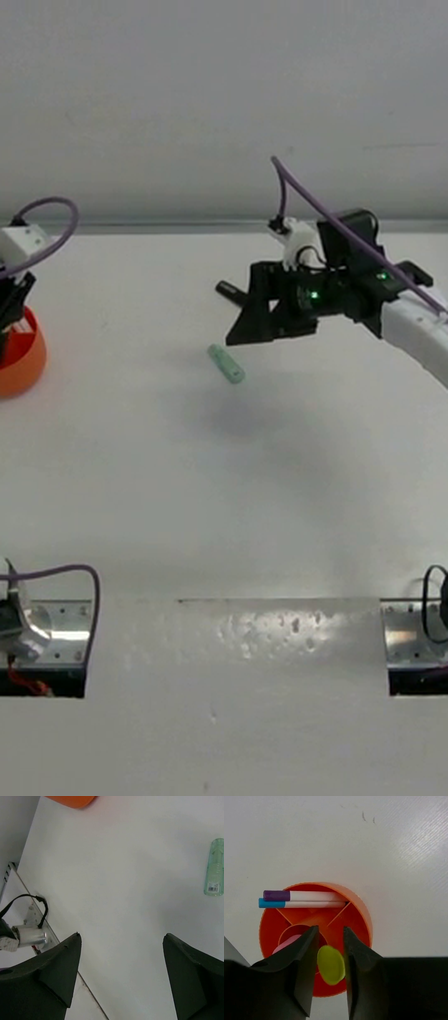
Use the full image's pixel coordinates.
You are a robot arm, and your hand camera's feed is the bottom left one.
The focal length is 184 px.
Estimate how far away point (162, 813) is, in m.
0.327
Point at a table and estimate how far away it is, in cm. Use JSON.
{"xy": [127, 866], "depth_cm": 37.8}
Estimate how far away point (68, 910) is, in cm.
50.3
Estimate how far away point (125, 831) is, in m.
0.376
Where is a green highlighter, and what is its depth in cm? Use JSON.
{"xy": [216, 867], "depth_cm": 27.3}
